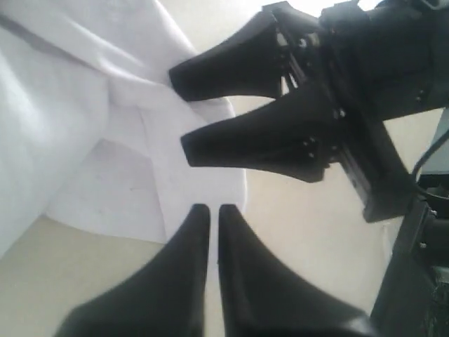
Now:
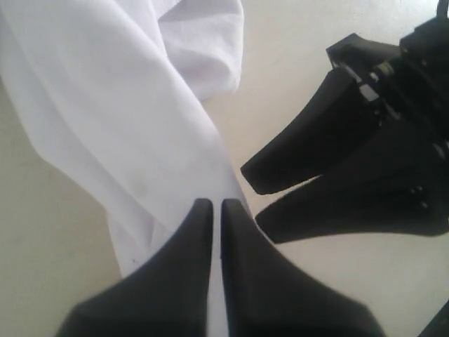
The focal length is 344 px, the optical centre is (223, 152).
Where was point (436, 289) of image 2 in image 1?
[367, 292]
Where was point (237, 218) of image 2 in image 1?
on the gripper
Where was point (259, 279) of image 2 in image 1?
on the gripper
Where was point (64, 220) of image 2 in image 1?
out of view
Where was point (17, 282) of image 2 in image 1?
out of view
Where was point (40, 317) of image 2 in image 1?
out of view
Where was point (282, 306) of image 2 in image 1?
on the gripper
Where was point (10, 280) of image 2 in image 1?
out of view
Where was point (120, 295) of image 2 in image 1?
on the gripper
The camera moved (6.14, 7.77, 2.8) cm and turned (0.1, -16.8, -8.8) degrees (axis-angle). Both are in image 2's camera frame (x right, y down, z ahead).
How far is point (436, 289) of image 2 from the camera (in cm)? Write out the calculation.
Match in image 1: (367, 292)
Lens distortion: small
With the camera's turn undone = (367, 292) rotated by (-0.1, 16.8, 8.8) degrees = (476, 351)
Shift in y = 351 - 289 = 62 px
Pixels from centre = 351 - 152 = 199 px
Depth = (focal length * move down - pixels from centre * move ahead) / shift = (344 * 7.77 - 199 * 2.8) / 62 = (2672.88 - 557.2) / 62 = 2115.68 / 62 = 34.1 cm
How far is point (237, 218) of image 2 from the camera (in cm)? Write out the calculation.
Match in image 1: it moves with the camera, so can't triangulate
Depth ~ 11.2 cm
